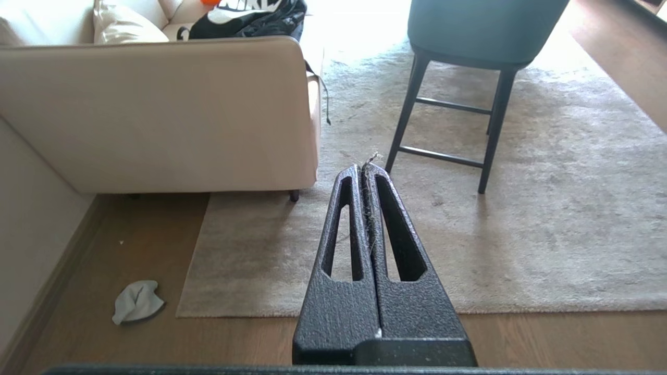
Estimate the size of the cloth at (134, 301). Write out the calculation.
Real size ≈ 11.4 cm
Opposite edges: (128, 284), (141, 319)
Size in pixels = √((141 − 128)² + (319 − 284)²) = 37 px
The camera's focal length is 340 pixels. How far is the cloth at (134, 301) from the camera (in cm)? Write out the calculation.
Depth = focal length × real size ÷ size in pixels = 340 × 11.4 ÷ 37 = 104.8 cm
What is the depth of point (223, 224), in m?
1.244
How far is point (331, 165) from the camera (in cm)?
141.3
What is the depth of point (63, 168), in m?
1.075
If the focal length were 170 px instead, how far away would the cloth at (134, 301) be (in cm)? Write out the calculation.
Depth = focal length × real size ÷ size in pixels = 170 × 11.4 ÷ 37 = 52.4 cm
